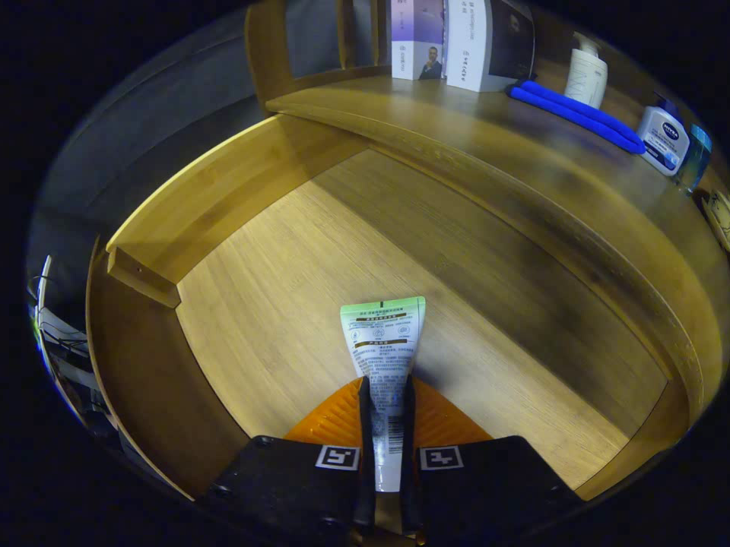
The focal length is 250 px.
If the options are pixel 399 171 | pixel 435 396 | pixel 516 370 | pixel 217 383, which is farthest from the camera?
pixel 399 171

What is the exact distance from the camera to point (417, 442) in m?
0.068

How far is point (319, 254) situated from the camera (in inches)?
8.29

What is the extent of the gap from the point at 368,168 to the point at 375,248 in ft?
0.422

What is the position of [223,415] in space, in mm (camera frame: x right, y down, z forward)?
(-113, 120, 136)

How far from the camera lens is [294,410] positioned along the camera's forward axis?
0.467ft

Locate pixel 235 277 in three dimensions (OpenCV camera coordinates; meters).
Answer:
(-0.119, 0.003, 0.207)

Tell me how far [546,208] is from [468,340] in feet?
0.392

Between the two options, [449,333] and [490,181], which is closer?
[490,181]

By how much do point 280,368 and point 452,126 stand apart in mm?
202

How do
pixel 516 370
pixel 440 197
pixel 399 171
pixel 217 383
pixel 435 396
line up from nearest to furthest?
pixel 435 396, pixel 516 370, pixel 217 383, pixel 440 197, pixel 399 171

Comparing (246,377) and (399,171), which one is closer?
(246,377)

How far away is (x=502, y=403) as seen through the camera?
12.6 cm

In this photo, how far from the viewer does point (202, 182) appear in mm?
170

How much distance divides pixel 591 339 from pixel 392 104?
0.253 meters

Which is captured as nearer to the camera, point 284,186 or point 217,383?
point 217,383

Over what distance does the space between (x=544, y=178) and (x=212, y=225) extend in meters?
0.259

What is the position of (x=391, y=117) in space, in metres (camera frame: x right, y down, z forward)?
(0.011, -0.097, 0.109)

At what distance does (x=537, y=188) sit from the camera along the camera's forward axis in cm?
6.9

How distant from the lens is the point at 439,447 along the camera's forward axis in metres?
0.059

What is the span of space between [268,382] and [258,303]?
0.072 metres

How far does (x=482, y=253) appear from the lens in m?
0.192

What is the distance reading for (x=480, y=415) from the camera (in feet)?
0.410
